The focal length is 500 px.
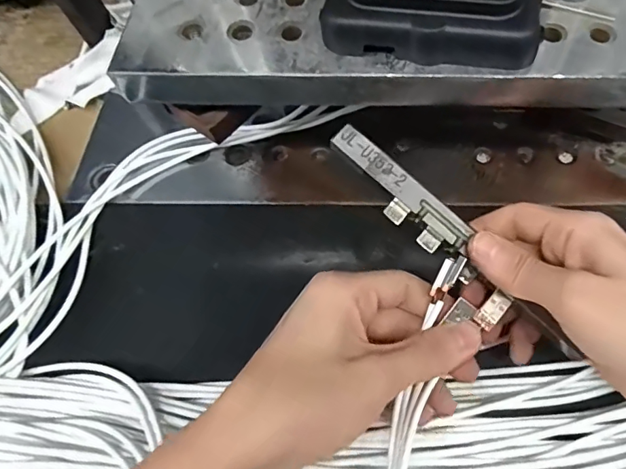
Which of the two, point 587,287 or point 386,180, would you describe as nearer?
point 587,287

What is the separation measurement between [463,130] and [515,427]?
207 mm

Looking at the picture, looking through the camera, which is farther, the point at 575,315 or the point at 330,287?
the point at 330,287

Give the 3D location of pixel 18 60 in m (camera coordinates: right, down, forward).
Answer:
(-0.253, -0.157, 0.487)

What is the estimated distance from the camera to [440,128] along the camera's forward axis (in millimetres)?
358

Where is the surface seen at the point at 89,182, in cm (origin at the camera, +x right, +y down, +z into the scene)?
(-15.2, -3.9, 38.7)

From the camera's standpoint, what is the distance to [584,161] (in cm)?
32.7

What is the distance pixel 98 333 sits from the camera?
335mm

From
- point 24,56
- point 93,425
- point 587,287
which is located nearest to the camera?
point 587,287

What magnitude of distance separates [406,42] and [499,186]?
146 mm

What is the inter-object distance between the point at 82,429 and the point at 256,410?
11.9cm

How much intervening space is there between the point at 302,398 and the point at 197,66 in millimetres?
163

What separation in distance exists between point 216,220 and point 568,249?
0.24m

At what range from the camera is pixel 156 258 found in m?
0.36

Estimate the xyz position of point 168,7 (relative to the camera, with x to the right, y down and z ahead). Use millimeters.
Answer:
(-73, -120, 271)

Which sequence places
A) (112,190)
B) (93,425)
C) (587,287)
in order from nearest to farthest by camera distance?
(587,287), (93,425), (112,190)

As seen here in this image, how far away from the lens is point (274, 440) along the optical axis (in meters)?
0.21

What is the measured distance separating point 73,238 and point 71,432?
0.12 m

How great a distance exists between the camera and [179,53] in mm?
259

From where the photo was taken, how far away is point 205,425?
0.723 feet

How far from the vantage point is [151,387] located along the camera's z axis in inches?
11.95

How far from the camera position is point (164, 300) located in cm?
35.7

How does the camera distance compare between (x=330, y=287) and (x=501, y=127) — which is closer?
(x=330, y=287)
